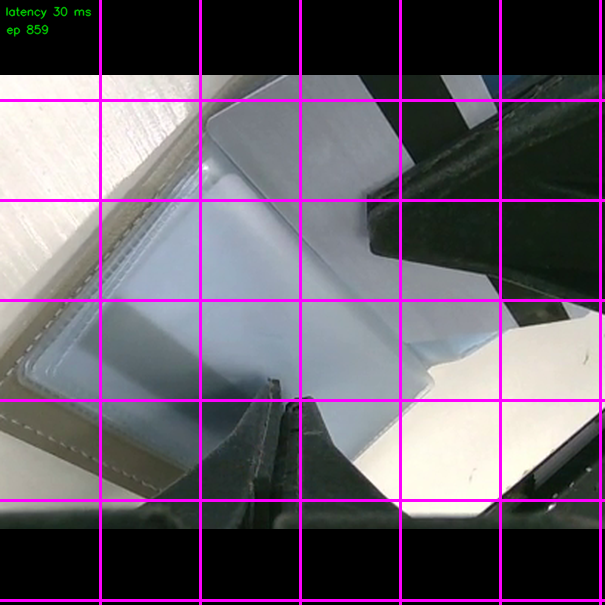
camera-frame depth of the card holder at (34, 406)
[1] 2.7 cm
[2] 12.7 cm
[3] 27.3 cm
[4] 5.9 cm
2
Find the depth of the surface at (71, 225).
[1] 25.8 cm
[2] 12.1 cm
2
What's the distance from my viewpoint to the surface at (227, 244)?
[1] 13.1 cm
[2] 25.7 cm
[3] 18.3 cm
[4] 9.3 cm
1
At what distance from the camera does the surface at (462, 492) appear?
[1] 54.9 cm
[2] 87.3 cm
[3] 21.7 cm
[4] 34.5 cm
3
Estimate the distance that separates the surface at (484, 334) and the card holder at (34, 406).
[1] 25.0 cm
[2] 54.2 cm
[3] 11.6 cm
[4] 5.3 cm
3
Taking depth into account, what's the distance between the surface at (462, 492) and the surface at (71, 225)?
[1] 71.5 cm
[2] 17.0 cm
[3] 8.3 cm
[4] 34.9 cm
2
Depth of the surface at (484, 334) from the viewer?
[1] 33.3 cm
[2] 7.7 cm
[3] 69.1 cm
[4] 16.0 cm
4
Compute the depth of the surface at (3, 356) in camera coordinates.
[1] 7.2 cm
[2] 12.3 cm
2
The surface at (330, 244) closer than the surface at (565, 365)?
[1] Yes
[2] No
1
